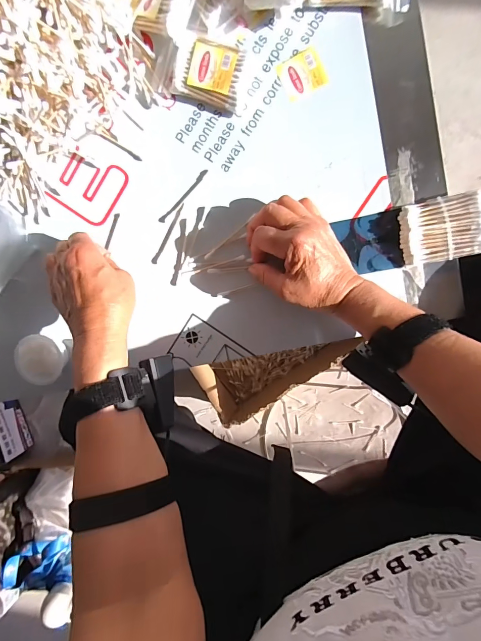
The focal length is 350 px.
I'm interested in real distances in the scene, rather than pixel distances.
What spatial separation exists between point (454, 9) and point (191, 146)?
2.659 ft

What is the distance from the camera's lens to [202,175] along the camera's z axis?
37.3cm

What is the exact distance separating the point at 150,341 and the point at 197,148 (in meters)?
0.216

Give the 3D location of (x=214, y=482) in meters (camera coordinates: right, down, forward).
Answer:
(-0.029, 0.183, 0.391)

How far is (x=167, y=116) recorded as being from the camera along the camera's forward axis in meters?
0.370

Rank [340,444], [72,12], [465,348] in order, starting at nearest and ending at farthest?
[465,348], [72,12], [340,444]

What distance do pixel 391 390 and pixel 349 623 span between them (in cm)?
20.6

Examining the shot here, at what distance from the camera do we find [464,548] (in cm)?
19.4

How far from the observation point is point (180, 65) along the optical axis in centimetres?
34.8

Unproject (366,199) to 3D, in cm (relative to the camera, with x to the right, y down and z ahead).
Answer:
(13.2, -12.8, 36.5)

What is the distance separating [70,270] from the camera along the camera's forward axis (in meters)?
0.316

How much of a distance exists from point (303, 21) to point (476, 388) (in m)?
0.382

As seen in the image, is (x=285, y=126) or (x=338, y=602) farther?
(x=285, y=126)

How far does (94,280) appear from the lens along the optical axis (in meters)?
0.312

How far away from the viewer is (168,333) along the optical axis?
1.295 ft

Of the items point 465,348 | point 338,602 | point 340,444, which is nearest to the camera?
point 338,602

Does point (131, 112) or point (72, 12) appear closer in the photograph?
point (72, 12)

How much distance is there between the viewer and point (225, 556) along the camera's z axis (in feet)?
1.062

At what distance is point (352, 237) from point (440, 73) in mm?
730

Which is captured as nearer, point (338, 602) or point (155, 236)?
point (338, 602)

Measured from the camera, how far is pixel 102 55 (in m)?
0.353

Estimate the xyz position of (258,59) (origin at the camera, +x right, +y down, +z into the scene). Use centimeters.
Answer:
(1.8, -26.8, 35.6)

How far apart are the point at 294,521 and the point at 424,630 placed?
0.652 ft
